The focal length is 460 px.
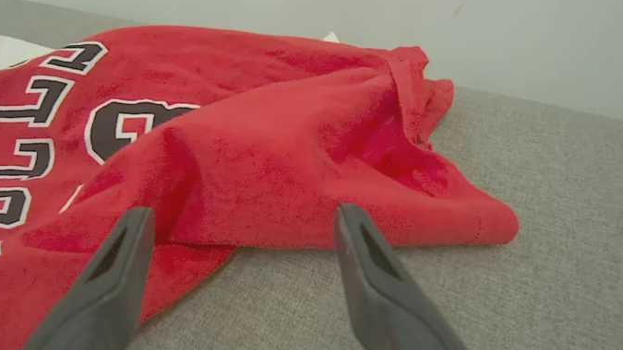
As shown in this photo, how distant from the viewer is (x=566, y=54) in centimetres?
42.9

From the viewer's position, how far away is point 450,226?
0.185m

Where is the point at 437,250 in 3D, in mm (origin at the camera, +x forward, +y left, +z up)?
(193, -52, -32)

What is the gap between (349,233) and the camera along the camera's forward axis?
3.95 inches

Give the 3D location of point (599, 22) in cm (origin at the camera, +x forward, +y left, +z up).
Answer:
(40.7, -24.1, 12.8)

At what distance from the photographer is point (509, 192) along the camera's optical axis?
22.6 cm

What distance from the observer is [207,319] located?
0.160m

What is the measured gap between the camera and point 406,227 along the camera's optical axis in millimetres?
184

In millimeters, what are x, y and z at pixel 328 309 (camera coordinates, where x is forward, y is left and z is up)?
(165, -6, -50)

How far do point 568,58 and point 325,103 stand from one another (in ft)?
1.048

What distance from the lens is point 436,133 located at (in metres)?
0.267

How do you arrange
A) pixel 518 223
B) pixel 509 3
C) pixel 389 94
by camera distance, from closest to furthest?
pixel 518 223
pixel 389 94
pixel 509 3

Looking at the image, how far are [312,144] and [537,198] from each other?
4.54 inches

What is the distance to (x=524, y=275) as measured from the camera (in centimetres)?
18.3

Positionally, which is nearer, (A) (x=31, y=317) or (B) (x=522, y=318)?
(A) (x=31, y=317)

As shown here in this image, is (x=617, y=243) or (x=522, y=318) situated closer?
(x=522, y=318)

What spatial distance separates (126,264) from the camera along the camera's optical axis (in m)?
0.086

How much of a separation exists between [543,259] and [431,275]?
0.156 feet

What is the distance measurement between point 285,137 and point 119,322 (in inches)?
4.25

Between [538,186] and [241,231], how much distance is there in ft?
0.491

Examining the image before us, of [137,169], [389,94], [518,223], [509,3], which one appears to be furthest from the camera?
[509,3]

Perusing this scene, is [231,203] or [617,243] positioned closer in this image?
[231,203]

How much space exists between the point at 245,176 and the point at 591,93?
15.53 inches
